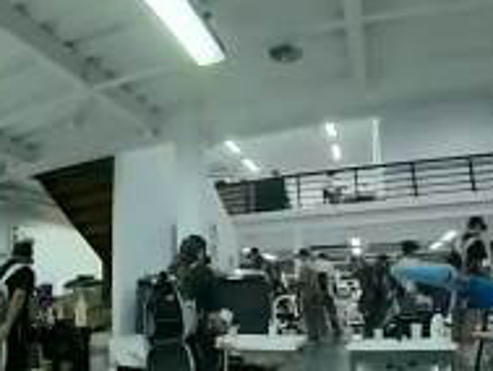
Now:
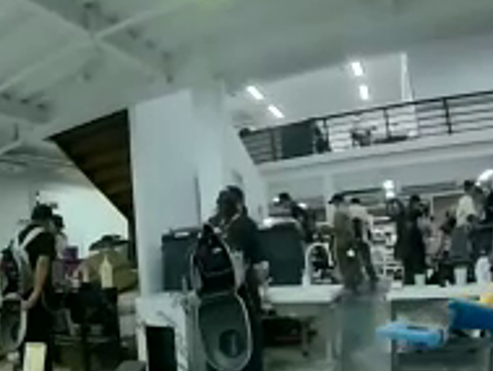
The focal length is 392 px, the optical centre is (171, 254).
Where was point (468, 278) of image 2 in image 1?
[423, 333]
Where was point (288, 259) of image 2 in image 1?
[255, 310]
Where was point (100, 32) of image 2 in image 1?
[97, 85]
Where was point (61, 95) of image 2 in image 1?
[51, 137]
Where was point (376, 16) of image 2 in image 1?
[350, 91]
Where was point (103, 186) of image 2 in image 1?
[81, 227]
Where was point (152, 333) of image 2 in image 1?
out of view
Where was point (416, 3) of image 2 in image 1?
[387, 80]
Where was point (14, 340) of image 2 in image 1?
out of view
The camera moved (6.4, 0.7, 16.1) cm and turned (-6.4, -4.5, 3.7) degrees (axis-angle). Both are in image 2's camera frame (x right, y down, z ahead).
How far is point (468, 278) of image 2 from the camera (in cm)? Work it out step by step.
Same point in image 1: (423, 333)
Lens distortion: too large to triangulate
Depth by eye ≈ 226.2 cm
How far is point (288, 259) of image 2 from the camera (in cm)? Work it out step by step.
Same point in image 1: (255, 310)
Lens distortion: small
Corrected for the turn = (255, 310) rotated by (6.4, 4.5, -3.7) degrees = (289, 260)
Disparity in x = 289 - 288 = 1 px, too small to triangulate
Depth by eye ≈ 311.6 cm
